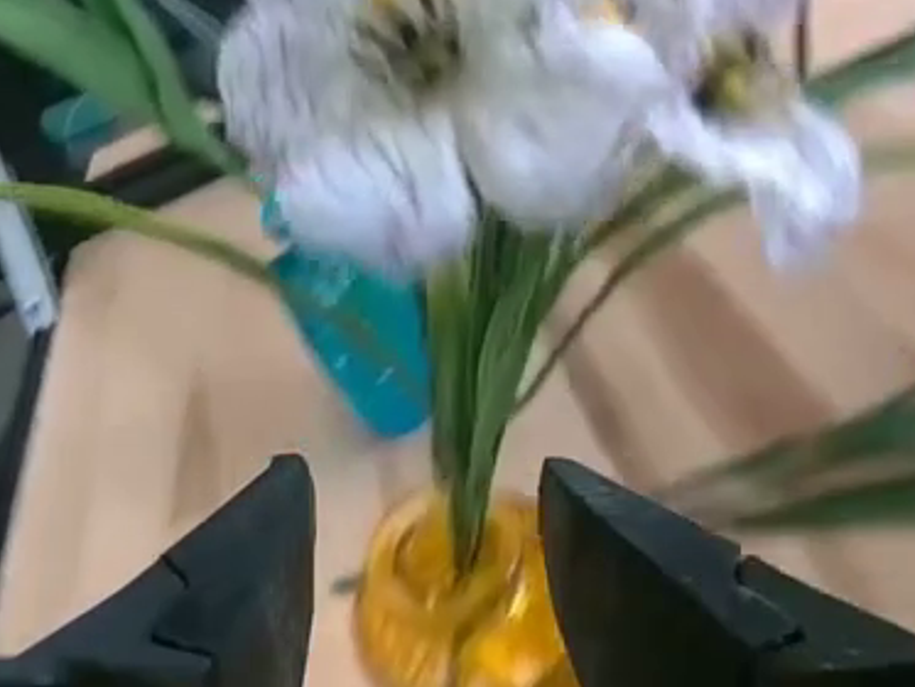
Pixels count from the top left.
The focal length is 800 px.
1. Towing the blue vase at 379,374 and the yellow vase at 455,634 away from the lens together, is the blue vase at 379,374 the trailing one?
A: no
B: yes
A: no
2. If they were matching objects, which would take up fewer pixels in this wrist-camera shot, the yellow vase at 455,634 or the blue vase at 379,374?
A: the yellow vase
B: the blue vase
B: the blue vase
